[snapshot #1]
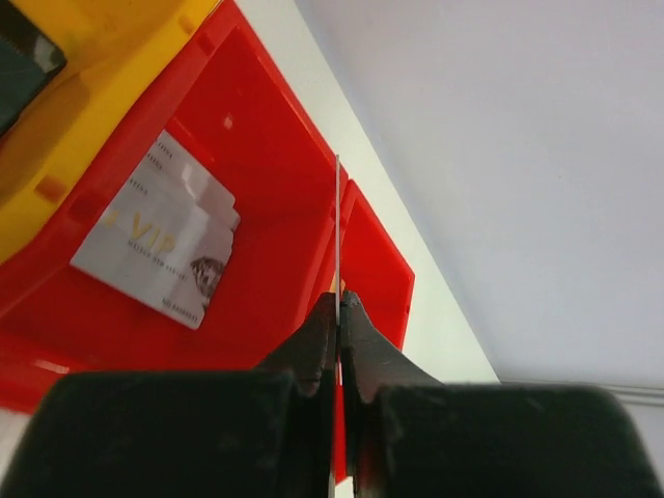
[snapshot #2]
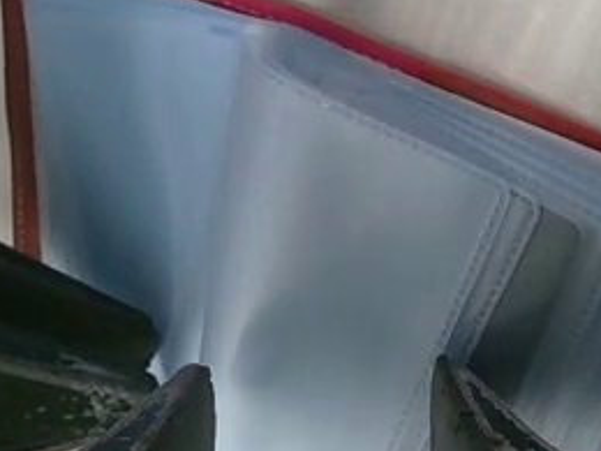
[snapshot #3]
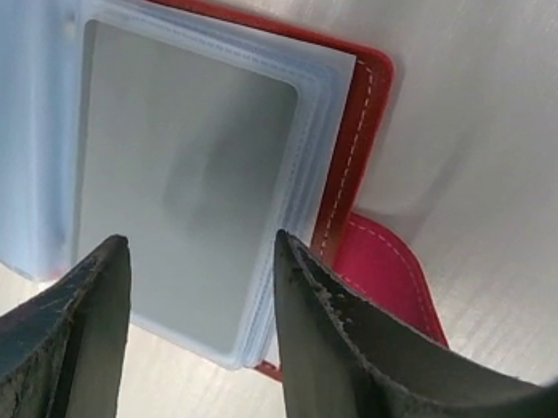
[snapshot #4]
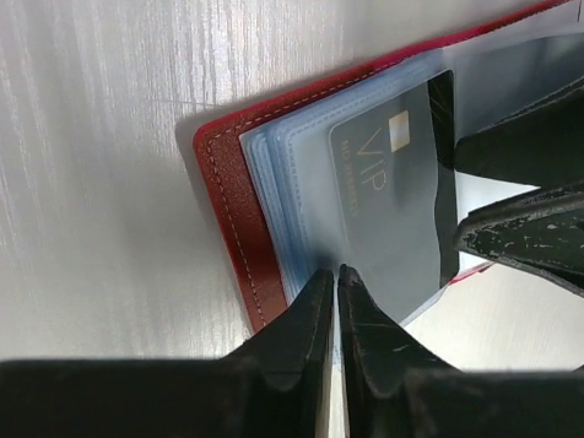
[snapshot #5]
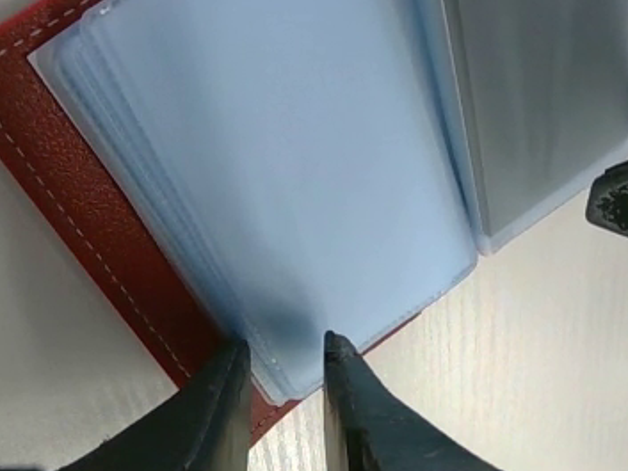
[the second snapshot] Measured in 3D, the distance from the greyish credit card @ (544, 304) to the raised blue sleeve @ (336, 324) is 38mm.
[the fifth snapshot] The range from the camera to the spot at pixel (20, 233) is 117mm.
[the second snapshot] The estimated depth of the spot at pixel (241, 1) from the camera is 164mm.
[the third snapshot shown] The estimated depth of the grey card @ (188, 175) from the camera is 157mm.
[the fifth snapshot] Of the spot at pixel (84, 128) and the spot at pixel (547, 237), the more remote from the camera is the spot at pixel (547, 237).
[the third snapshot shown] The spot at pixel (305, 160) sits 145mm from the camera.
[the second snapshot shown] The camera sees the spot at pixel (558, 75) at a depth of 132mm.
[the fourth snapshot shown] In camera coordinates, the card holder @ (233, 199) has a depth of 129mm.
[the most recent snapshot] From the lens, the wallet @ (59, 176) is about 115mm away.
